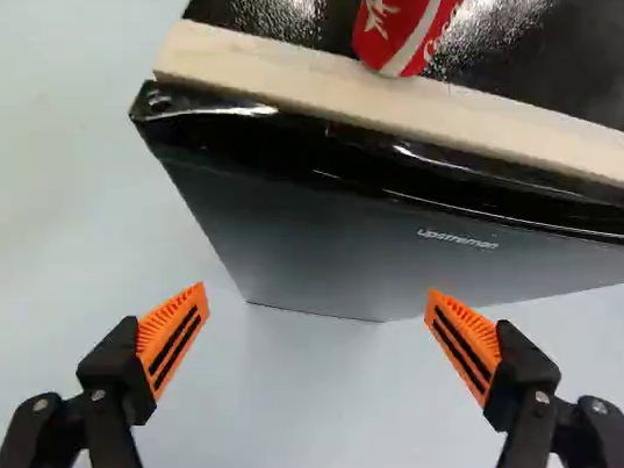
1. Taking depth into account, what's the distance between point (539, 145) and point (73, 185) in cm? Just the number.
124.5
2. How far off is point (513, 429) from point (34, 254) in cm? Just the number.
120.5
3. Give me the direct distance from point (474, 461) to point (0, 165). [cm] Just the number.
183.0
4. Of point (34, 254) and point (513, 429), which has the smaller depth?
point (513, 429)
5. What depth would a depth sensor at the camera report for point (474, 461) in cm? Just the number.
82.6
